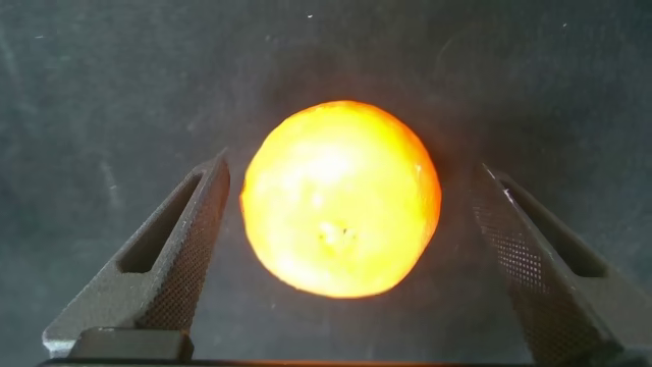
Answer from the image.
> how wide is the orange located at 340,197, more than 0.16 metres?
nope
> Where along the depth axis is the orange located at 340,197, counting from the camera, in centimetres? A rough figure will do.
10 centimetres
